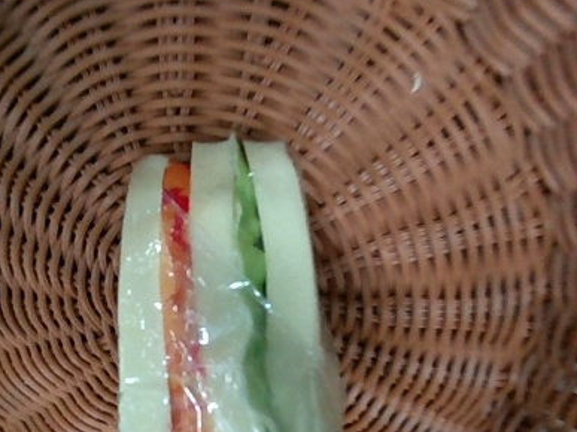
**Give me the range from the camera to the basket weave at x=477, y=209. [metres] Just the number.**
0.175

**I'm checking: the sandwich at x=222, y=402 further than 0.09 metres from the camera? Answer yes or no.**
yes

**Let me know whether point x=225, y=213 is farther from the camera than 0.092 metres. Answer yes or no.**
yes

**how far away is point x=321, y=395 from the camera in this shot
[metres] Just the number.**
0.132

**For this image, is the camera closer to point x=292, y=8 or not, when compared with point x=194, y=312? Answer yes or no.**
no

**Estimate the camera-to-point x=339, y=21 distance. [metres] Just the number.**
0.164

